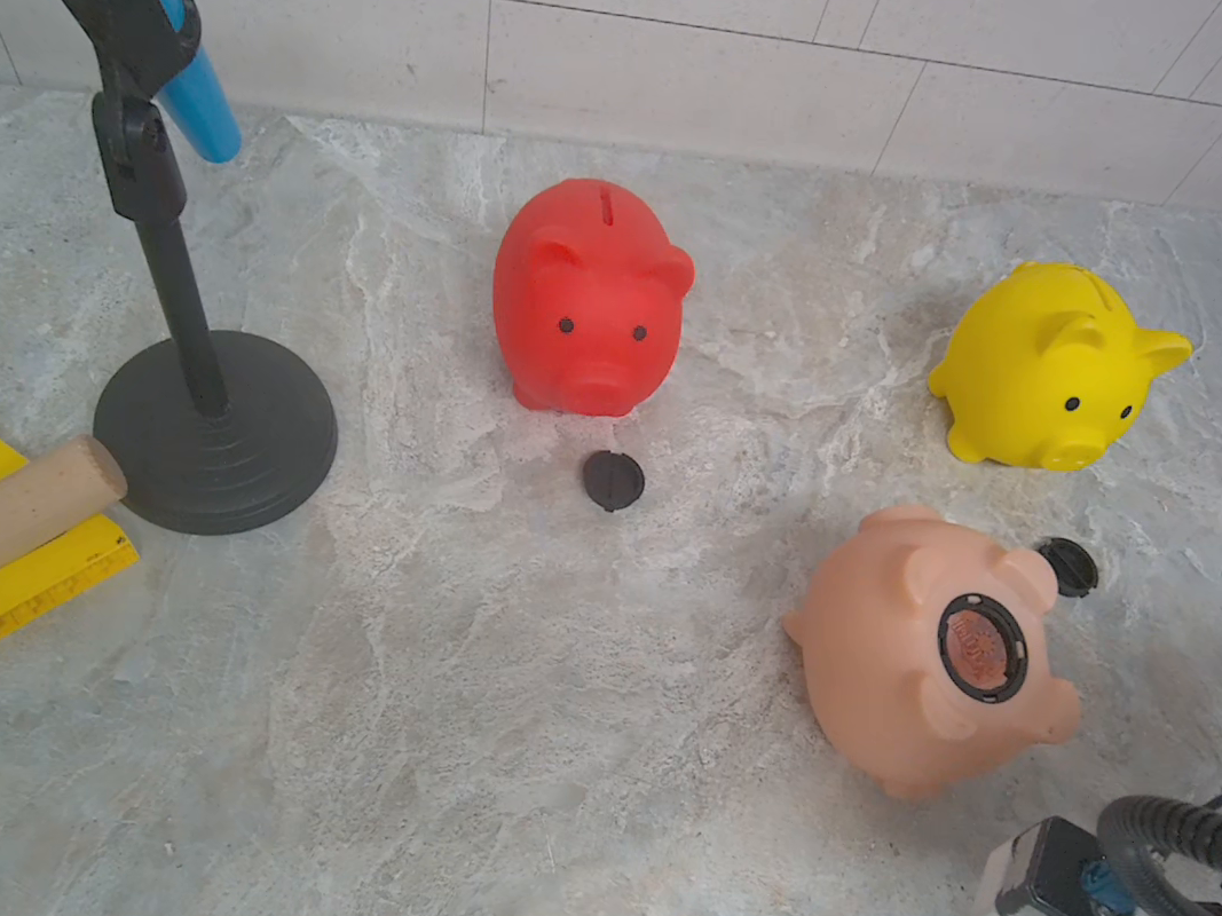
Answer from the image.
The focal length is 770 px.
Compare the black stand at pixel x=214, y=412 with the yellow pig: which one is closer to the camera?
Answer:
The black stand.
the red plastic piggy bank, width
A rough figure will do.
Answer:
97 mm.
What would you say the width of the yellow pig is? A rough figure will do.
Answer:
111 mm.
